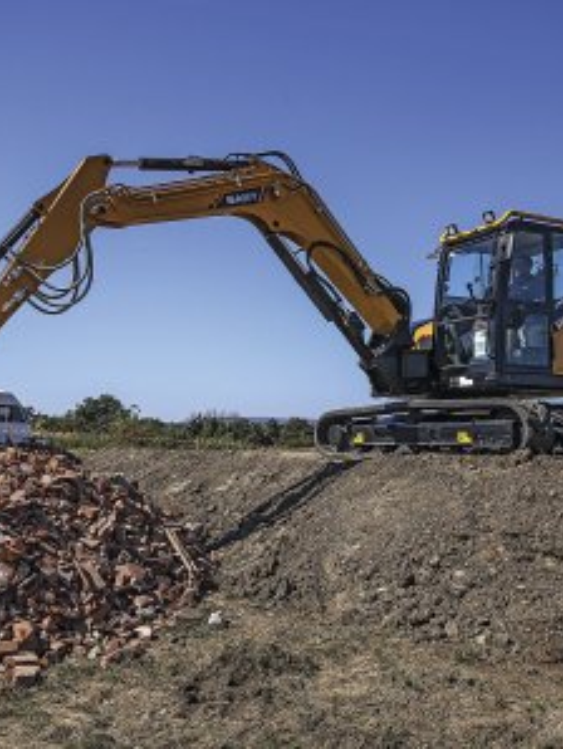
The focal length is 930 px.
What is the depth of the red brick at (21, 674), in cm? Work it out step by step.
Opposite edges: (4, 674), (41, 674)
Actual size ≈ 25.8 cm
Apparent size = 41 − 4 = 37 px
Depth = focal length × actual size ÷ apparent size = 930 × 25.8 ÷ 37 = 648.5 cm
